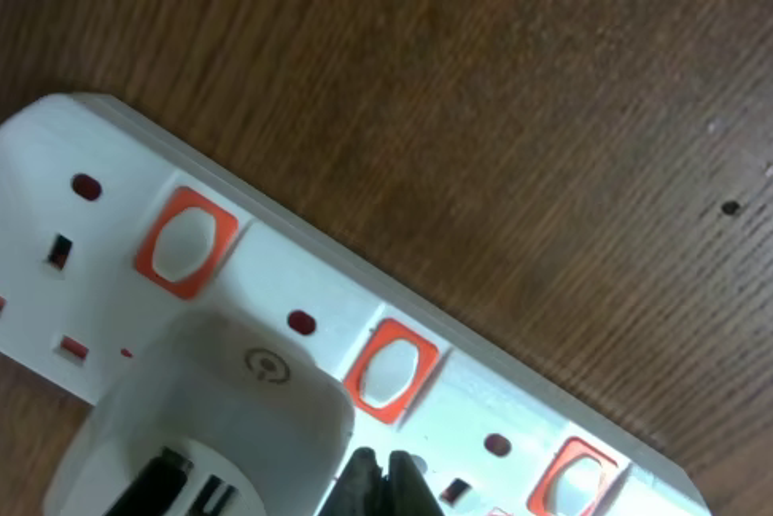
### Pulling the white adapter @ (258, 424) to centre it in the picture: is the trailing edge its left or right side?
left

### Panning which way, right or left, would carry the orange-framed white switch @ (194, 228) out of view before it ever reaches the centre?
right

